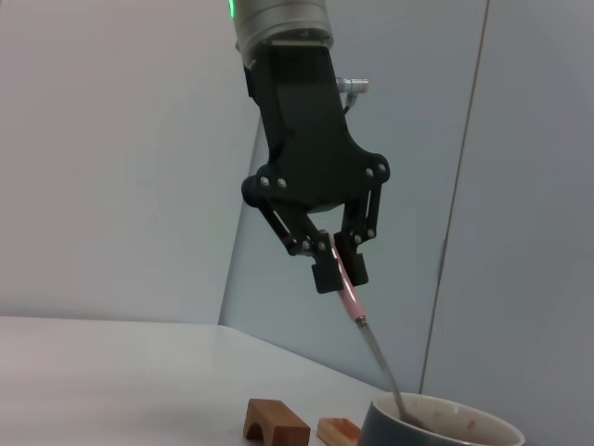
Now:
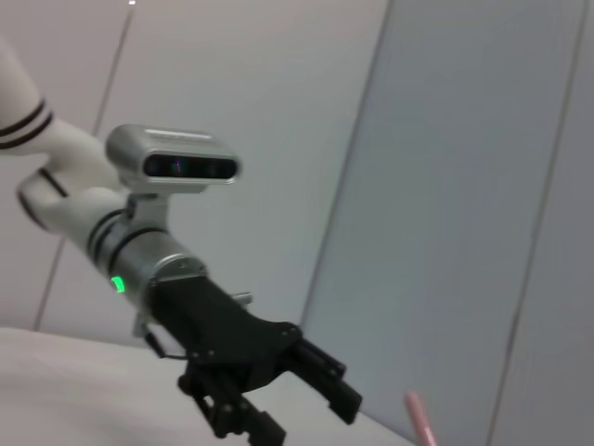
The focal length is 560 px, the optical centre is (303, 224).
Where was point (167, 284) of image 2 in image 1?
moved
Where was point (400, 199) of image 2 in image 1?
hidden
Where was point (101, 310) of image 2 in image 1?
[9, 284]
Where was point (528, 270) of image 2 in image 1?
[453, 199]
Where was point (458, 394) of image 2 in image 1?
[393, 326]
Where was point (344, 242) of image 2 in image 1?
hidden
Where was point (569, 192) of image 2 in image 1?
[487, 119]
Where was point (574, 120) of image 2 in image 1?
[489, 47]
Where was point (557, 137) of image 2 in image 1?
[473, 66]
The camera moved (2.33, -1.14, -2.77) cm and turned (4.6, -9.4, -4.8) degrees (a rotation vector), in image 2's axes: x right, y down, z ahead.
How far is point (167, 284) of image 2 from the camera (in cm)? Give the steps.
Match in image 1: it moved, so can't triangulate
Estimated depth ≈ 41.2 cm
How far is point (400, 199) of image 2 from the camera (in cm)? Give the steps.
Match in image 1: hidden, so can't triangulate
Estimated depth ≈ 86.2 cm
